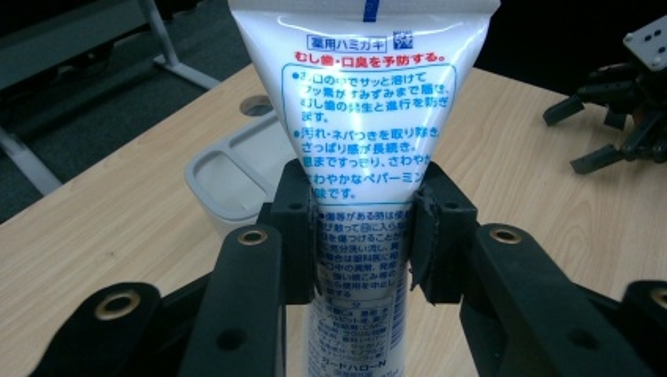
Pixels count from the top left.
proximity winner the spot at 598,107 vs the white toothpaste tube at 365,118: white toothpaste tube at 365,118
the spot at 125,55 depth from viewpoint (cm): 183.4
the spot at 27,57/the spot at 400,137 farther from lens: spot at 27,57
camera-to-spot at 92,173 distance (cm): 39.6
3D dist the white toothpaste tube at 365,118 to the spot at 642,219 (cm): 39.0
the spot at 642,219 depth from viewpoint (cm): 33.5
